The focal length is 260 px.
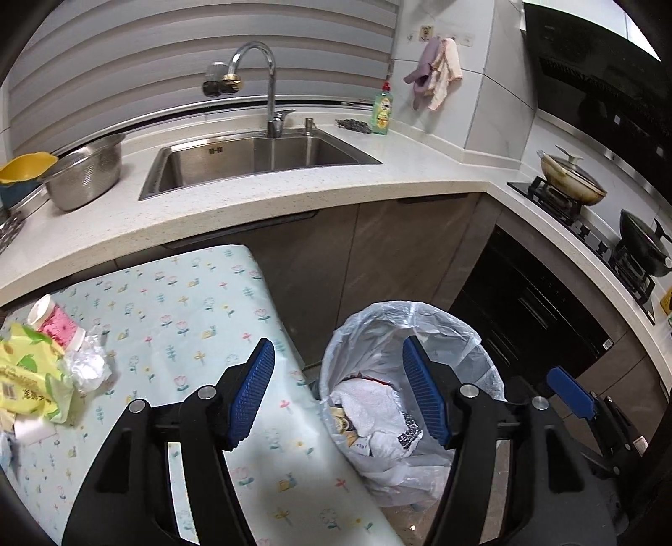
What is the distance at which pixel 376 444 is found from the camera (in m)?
0.35

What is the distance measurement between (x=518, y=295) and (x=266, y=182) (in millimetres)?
842

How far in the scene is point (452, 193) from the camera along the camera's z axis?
2.131ft

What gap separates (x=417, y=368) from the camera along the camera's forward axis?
97mm

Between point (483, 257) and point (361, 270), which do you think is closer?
point (361, 270)

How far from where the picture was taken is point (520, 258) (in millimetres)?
692

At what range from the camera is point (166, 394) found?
0.21 metres

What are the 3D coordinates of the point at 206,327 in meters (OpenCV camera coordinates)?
(-0.163, 0.069, 0.289)

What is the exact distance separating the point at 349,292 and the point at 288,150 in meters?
0.52

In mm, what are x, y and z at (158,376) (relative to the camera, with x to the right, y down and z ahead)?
(-205, 119, 228)

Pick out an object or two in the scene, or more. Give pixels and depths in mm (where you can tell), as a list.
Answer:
- faucet (271, 91): 639 mm
- counter (378, 177): 539 mm
- hood (609, 84)

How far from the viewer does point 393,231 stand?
2.152ft

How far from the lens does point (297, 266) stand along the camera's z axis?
0.57m

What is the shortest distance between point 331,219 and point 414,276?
47.5 cm

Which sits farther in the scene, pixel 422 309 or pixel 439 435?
pixel 422 309

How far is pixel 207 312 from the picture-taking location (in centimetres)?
30.7

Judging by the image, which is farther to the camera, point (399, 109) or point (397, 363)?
point (399, 109)

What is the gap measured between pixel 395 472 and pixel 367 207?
19.48 inches
